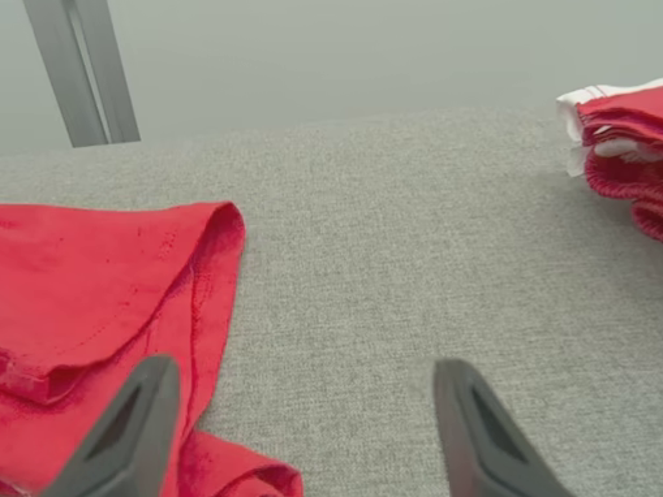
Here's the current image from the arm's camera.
Point <42, 429> is at a depth of 0.18 meters.
The distance between the lens and point <490, 435> is 0.09 meters.
The camera depth at point <416, 165> is 0.34 meters.
From point <332, 341> to point <314, 358> it is 0.01 meters.
The actual distance between point <490, 435> and point <416, 165> is close to 0.26 meters.
Comparing how far point <594, 172> and point <314, 358> are from the camera, the farther is point <594, 172>.
